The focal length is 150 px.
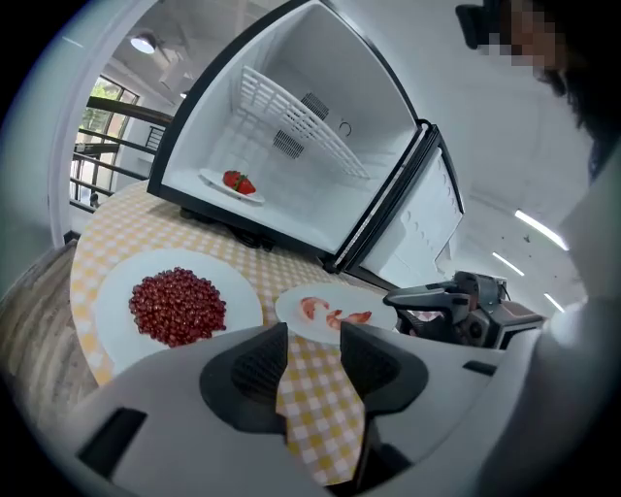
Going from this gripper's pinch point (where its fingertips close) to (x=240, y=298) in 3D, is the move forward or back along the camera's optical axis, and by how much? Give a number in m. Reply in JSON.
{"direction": "forward", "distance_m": 0.039}

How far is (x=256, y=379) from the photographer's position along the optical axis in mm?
68

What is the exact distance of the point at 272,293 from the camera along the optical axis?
198 millimetres

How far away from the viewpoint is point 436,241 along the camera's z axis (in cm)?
43.9

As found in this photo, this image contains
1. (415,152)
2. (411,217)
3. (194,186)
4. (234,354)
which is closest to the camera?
(234,354)

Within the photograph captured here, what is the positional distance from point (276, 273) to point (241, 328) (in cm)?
13.2

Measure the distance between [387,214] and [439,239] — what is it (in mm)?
322

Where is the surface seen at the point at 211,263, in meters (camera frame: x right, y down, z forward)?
(-0.127, 0.017, 0.163)

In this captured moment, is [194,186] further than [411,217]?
No

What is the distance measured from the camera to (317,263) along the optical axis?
39.5 cm

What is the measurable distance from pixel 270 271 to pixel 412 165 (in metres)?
0.391

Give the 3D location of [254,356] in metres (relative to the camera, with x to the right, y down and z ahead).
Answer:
(-0.033, 0.061, 0.070)

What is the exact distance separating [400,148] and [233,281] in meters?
0.457

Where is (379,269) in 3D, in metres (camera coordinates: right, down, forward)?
(0.160, 0.046, 0.327)

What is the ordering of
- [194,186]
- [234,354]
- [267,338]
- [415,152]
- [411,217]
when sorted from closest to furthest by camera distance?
[234,354]
[267,338]
[194,186]
[415,152]
[411,217]

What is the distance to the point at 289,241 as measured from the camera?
0.301 m

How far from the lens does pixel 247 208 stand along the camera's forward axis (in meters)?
0.254

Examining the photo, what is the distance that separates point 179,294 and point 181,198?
15.6 centimetres

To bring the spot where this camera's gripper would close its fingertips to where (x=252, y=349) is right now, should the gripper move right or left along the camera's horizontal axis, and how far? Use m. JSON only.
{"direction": "left", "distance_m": 0.041}

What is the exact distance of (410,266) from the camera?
0.405 metres

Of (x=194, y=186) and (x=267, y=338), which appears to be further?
(x=194, y=186)

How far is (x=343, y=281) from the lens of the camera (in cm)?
37.8

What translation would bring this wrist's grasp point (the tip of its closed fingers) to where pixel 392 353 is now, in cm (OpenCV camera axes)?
(3.3, 0.0, -5.0)

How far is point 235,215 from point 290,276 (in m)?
0.145

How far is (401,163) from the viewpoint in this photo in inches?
12.14

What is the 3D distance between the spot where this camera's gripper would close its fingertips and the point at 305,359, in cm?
6.6

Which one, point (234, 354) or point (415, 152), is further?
point (415, 152)
